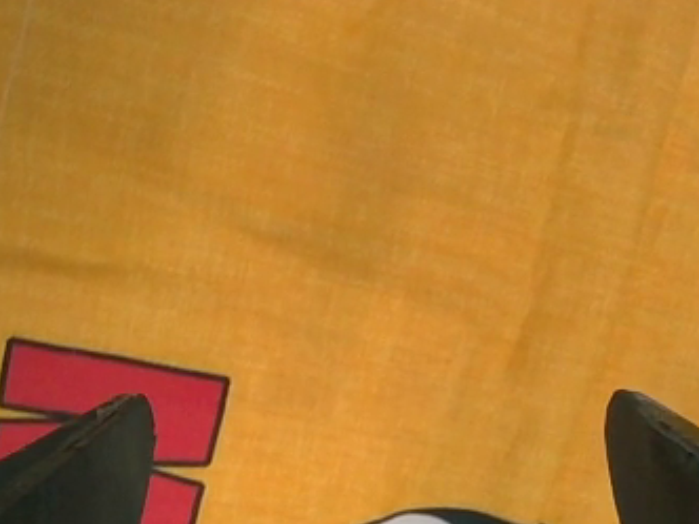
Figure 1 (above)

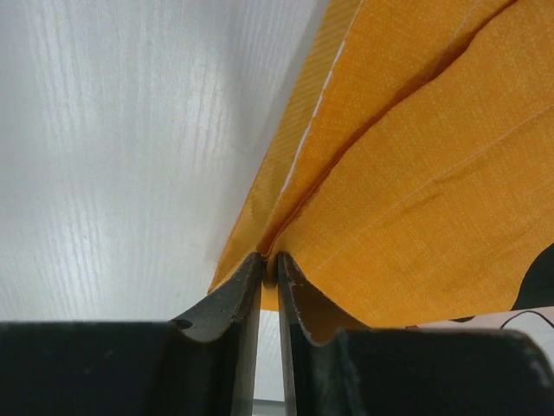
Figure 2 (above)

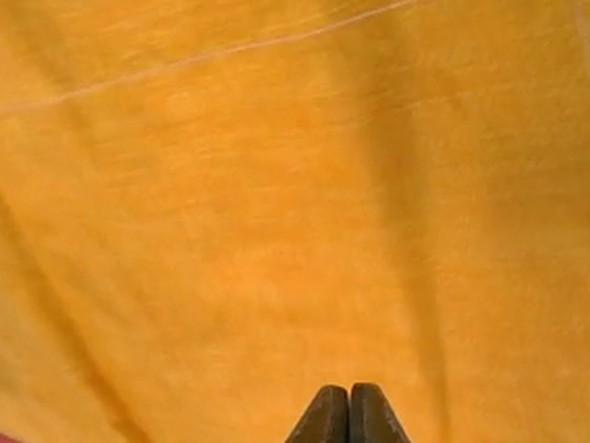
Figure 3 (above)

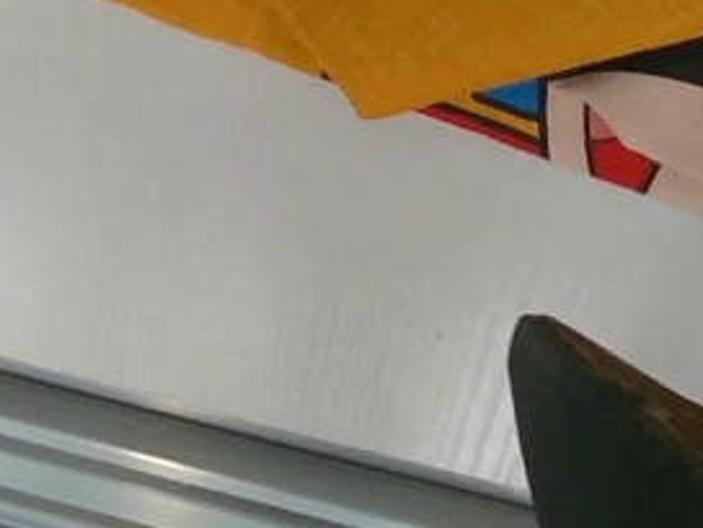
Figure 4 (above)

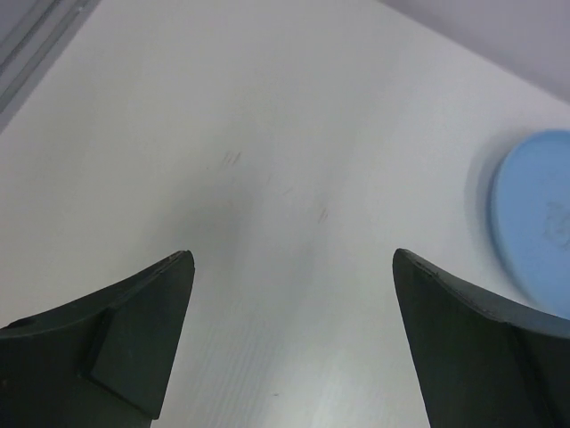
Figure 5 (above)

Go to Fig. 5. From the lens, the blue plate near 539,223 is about 33.2 cm away.
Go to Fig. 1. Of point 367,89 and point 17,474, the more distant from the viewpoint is point 367,89.
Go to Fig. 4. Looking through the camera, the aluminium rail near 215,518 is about 39.4 cm away.
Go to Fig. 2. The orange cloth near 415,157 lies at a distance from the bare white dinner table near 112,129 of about 13.7 cm.
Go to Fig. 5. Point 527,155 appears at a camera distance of 35.1 cm.
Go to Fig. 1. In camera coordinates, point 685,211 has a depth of 31.9 cm.
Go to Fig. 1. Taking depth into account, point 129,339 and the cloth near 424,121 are 12.5 cm apart.
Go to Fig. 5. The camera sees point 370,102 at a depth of 33.2 cm.
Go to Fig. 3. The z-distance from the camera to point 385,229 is 18.4 cm.
